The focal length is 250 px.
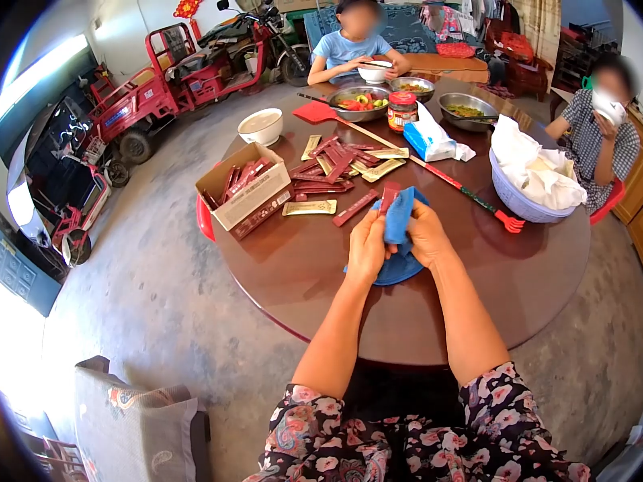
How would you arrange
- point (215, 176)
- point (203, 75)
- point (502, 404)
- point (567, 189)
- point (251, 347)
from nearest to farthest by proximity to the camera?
point (502, 404)
point (567, 189)
point (215, 176)
point (251, 347)
point (203, 75)

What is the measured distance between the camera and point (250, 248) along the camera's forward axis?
1.765ft

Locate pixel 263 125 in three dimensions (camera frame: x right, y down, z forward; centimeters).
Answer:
(-16.8, -32.2, 62.5)

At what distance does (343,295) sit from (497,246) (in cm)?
41.3

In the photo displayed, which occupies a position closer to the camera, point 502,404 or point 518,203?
point 502,404

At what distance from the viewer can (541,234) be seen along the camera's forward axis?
406mm

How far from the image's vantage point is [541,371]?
0.571 meters

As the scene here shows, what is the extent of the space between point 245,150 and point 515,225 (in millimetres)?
607

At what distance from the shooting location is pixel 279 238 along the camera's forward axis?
1.877 feet

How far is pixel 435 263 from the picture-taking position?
33.2cm

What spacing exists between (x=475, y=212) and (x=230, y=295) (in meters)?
1.095

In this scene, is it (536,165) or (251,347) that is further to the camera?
(251,347)

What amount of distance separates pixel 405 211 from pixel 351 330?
18.5 centimetres

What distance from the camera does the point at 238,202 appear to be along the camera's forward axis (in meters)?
0.441

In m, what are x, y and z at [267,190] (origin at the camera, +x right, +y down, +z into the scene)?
(-0.108, -0.101, 0.475)

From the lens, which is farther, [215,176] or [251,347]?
[251,347]

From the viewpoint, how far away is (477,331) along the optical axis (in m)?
0.269

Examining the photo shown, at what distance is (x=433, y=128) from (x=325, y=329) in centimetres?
49.1

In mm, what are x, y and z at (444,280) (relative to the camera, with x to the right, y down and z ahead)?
(178, 57, 324)

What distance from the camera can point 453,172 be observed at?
536mm

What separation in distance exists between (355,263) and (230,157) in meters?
0.378

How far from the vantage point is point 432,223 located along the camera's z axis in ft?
1.097

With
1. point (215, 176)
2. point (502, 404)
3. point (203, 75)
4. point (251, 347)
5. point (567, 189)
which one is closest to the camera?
point (502, 404)
